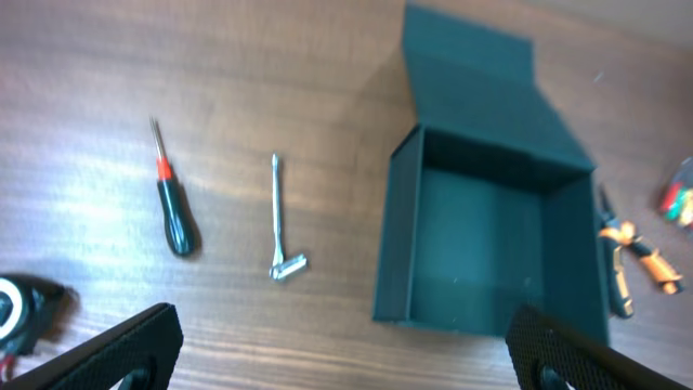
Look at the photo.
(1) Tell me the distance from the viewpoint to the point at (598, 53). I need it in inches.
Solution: approximately 21.2 in
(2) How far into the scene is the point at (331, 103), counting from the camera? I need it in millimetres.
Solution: approximately 409 mm
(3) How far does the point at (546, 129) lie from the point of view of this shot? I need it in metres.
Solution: approximately 0.386 m
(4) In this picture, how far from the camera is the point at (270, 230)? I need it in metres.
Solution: approximately 0.349 m
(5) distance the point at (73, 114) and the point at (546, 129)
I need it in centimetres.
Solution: approximately 49.2 cm
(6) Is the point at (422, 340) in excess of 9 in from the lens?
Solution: yes
